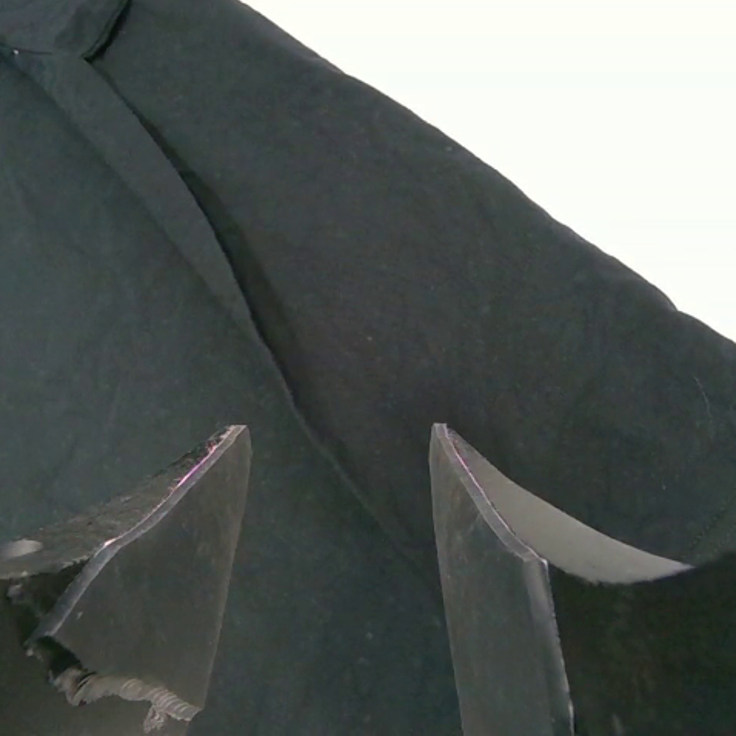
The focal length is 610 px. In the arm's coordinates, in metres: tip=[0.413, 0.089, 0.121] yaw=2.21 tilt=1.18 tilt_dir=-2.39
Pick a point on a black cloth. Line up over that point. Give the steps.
Black cloth: at (159, 231)
Going straight down, the gripper lands at: (408, 483)
Gap right in the picture: about -0.126 m
Gap up in the picture: about 0.127 m
Picture right, in the arm's axes = (cos(yaw), sin(yaw)) = (cos(2.21), sin(2.21)) = (-0.597, 0.803)
Picture up, in the arm's axes = (-sin(yaw), cos(yaw)) = (-0.803, -0.597)
Move = gap right * picture right + gap up * picture up = -0.126 * (-0.597, 0.803) + 0.127 * (-0.803, -0.597) = (-0.027, -0.177) m
Target = tip + move = (0.413, 0.089) + (-0.027, -0.177) = (0.386, -0.088) m
Length of the move = sqrt((-0.027)^2 + (-0.177)^2) = 0.179 m
Lined up before the move (within 0.02 m)? 0.179 >= 0.02, so no
